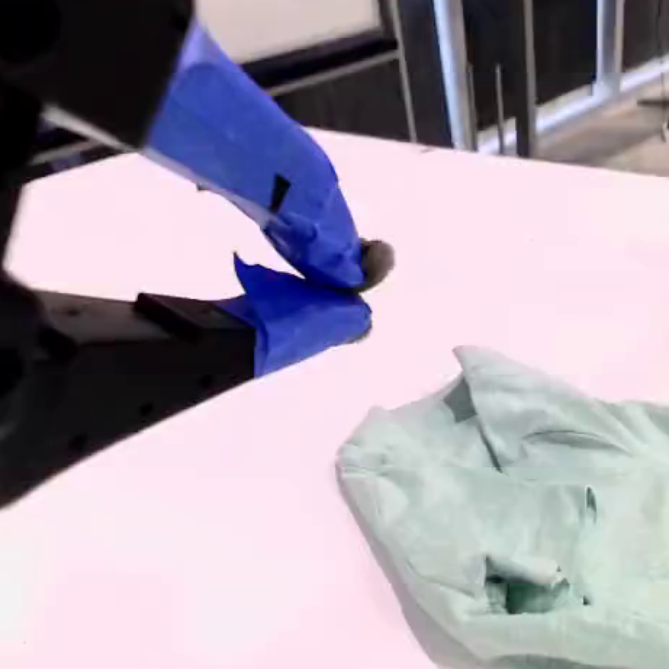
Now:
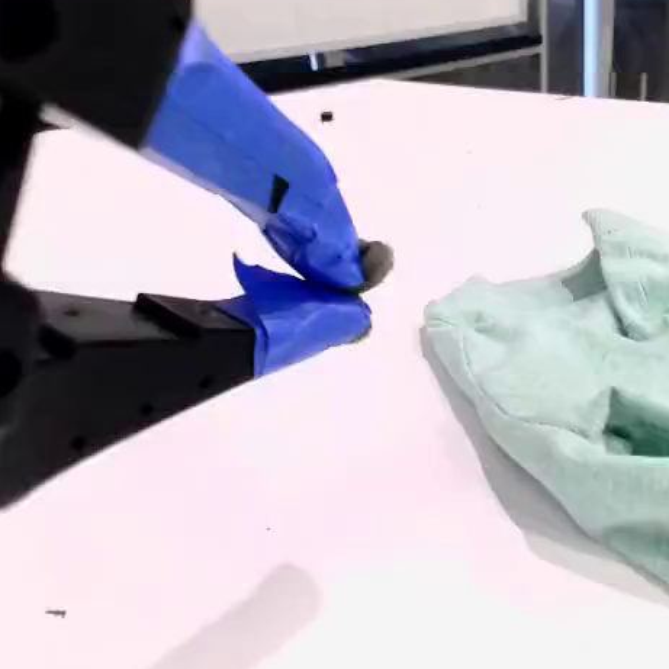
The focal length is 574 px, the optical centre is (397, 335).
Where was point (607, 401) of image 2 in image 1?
[483, 562]
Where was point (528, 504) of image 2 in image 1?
[442, 643]
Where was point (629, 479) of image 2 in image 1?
[500, 632]
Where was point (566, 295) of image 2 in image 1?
[449, 414]
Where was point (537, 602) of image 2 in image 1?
out of view
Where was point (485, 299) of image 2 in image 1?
[387, 435]
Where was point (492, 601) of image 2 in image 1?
out of view
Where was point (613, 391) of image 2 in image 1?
[486, 556]
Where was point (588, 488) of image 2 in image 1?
[477, 639]
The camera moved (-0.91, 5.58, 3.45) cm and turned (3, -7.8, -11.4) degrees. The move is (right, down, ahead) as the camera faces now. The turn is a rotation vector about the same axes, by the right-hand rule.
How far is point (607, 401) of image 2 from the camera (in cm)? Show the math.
In image 1: (483, 562)
Lens distortion: small
Without the rotation = (483, 562) rotated by (-3, 7.8, 11.4) degrees = (515, 625)
Parallax in y = 625 − 401 = 224 px
Pixels from centre = 625 − 335 = 290 px
Depth = (focal length × move down − pixels from centre × move ahead) / parallax = (574 × 5.58 − 290 × 3.45) / 224 = (3202.92 − 1000.5) / 224 = 2202.42 / 224 = 9.8 cm
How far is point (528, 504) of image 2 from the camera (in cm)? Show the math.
In image 1: (442, 643)
Lens distortion: small
Without the rotation = (442, 643) rotated by (-3, 7.8, 11.4) degrees = (456, 698)
Parallax in y = 698 − 504 = 194 px
Pixels from centre = 698 − 335 = 363 px
Depth = (focal length × move down − pixels from centre × move ahead) / parallax = (574 × 5.58 − 363 × 3.45) / 194 = (3202.92 − 1252.35) / 194 = 1950.57 / 194 = 10.1 cm
